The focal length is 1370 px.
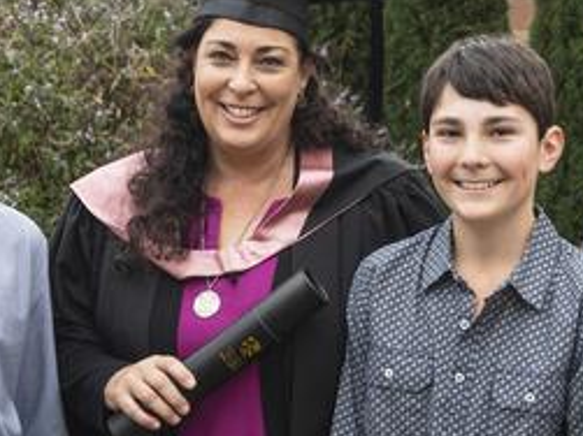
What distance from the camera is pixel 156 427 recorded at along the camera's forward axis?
2589mm

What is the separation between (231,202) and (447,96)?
2.12 ft

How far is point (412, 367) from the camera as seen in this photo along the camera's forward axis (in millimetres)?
2351

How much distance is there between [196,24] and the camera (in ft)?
9.39

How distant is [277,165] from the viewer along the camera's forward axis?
2.89m

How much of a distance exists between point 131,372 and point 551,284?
821mm

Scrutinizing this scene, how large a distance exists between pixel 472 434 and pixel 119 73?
3.70 metres

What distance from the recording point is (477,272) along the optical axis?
2395mm

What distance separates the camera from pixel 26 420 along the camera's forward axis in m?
2.72

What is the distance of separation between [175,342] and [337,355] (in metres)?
0.32

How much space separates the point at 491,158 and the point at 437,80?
0.19 meters

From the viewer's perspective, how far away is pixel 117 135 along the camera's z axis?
560 centimetres

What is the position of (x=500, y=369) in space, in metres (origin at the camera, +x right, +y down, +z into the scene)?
(0.35, 0.25, 2.27)

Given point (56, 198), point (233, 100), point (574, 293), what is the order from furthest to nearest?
point (56, 198)
point (233, 100)
point (574, 293)

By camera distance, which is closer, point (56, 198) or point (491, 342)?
point (491, 342)

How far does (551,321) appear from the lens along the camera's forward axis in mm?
2265

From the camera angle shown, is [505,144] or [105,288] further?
[105,288]

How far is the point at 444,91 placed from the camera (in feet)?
7.85

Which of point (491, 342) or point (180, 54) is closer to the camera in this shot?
point (491, 342)

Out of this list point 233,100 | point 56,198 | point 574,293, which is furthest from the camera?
point 56,198

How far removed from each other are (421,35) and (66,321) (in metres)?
5.61

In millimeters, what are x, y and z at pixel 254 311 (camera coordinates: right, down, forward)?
(-67, 174, 2560)

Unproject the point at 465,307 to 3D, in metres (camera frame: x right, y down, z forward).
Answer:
(0.30, 0.15, 2.35)
